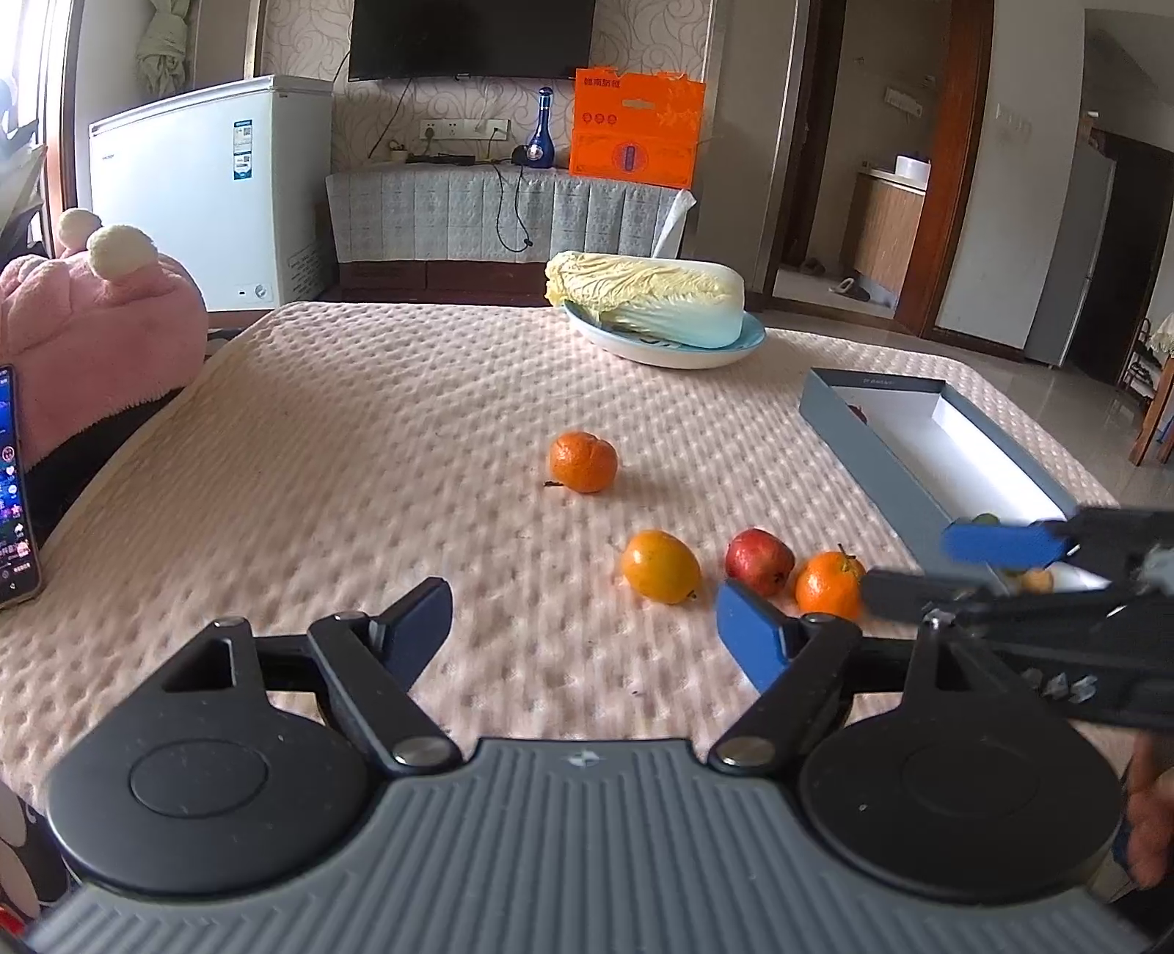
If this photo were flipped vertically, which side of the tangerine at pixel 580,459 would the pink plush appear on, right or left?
left

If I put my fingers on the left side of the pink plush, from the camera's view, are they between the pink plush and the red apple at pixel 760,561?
no

